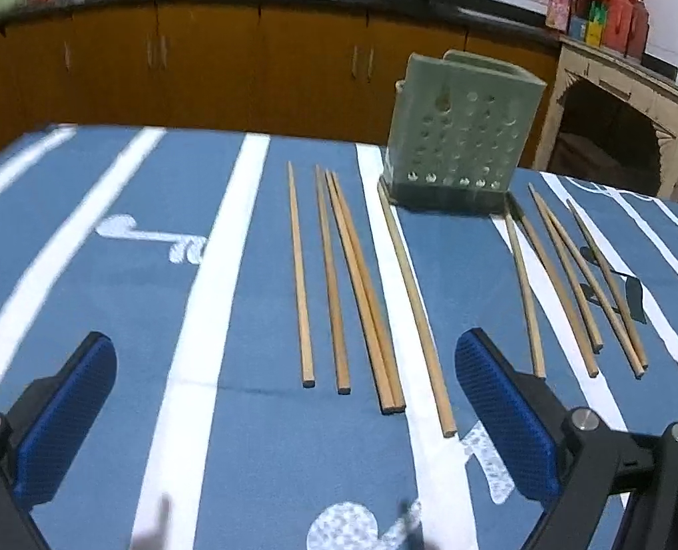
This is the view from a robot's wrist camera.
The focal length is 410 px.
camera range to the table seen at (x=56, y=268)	25.3 centimetres.
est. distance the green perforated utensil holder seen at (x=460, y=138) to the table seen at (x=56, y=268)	35.9 centimetres.
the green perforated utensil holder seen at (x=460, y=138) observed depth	35.0 centimetres.
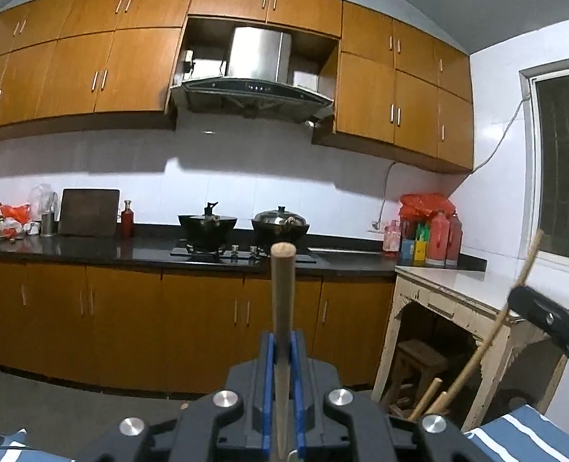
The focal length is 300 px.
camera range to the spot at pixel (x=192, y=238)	155.3 centimetres.
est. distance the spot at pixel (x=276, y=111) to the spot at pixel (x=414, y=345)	152.9 centimetres.
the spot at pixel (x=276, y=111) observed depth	175.1 centimetres.
